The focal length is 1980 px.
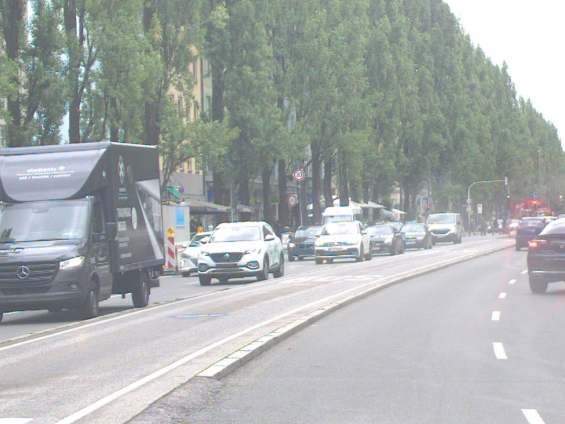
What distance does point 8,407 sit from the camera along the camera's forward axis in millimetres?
16427

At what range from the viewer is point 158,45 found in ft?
256

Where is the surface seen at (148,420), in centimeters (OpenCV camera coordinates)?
(-99, 153, 1464)

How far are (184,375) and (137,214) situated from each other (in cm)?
1788

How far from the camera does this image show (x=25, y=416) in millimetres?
15575

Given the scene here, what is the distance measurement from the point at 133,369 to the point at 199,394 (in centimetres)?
360

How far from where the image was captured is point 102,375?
64.9 ft

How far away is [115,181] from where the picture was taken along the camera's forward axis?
36186mm

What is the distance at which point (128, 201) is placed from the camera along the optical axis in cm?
3673

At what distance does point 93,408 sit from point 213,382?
253 centimetres

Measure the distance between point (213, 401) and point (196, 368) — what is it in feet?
10.7

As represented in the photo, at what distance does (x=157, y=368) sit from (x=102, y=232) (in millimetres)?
15664

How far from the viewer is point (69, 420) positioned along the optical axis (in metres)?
15.0

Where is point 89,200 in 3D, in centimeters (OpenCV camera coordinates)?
(-348, -21, 3601)

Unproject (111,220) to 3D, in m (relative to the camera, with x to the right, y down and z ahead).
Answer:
(-3.11, 0.15, 36.34)

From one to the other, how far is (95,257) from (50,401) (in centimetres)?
1788

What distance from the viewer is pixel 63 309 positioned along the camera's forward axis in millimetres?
34972

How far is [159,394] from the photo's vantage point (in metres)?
16.8
